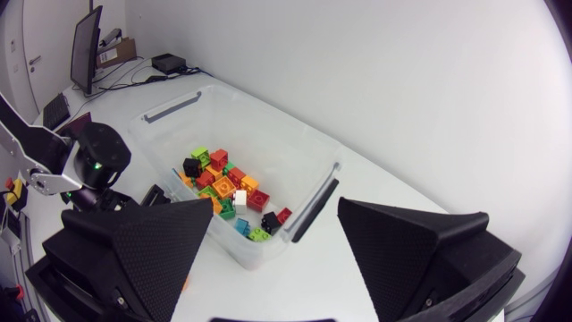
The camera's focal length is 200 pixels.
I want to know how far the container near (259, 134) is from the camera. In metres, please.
The container near (259, 134) sits about 0.337 m away.
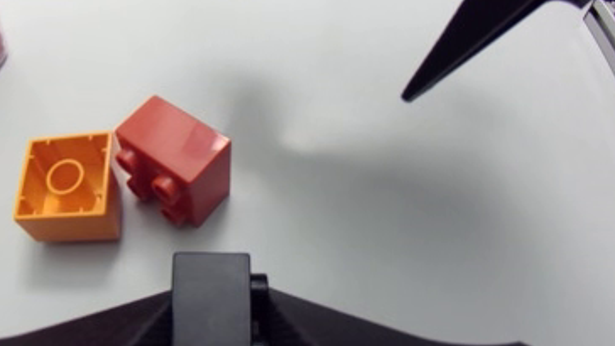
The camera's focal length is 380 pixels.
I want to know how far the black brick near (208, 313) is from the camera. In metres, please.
The black brick near (208, 313) sits about 0.086 m away.
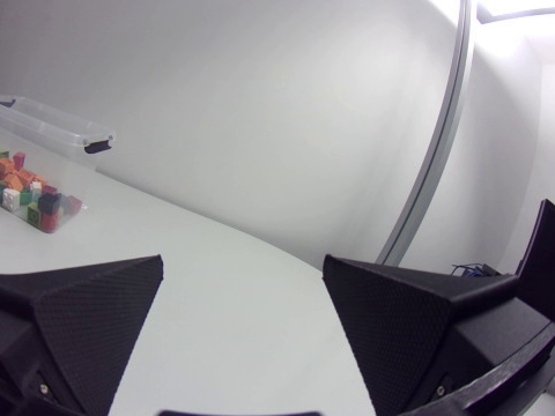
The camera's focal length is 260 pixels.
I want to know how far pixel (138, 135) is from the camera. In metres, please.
Pixel (138, 135) sits about 0.687 m away.
